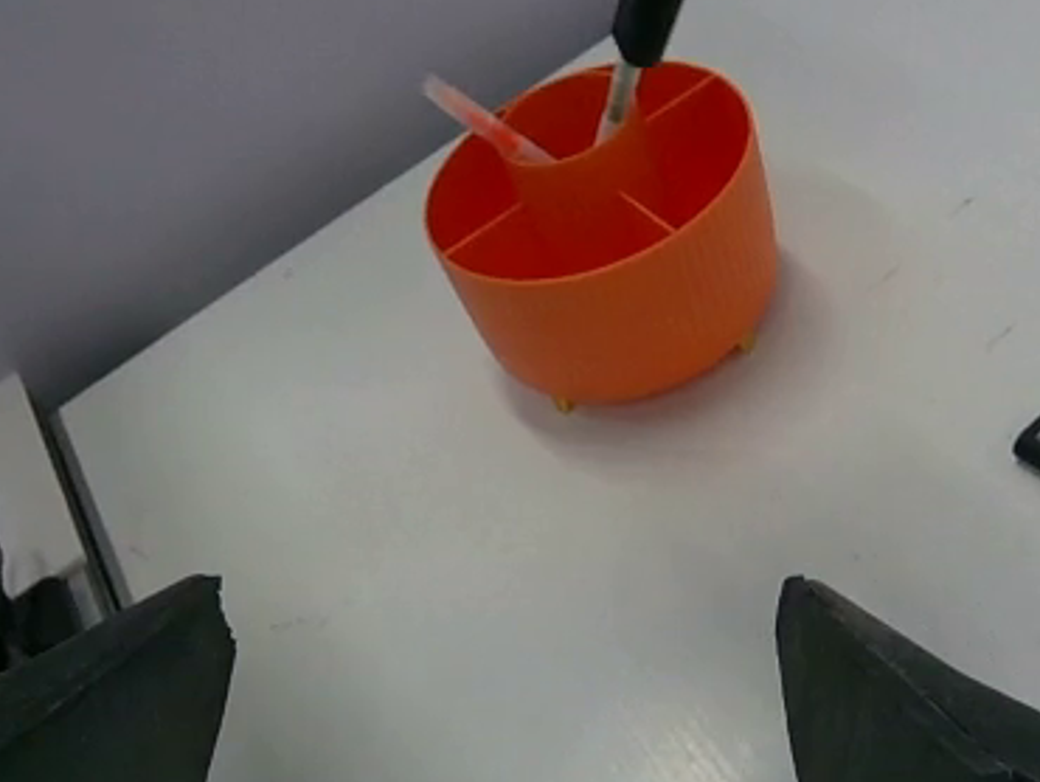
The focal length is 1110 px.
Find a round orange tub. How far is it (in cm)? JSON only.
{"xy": [614, 268], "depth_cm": 42.9}
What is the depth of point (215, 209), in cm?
69.9
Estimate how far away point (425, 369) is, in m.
0.58
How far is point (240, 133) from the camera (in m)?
0.68
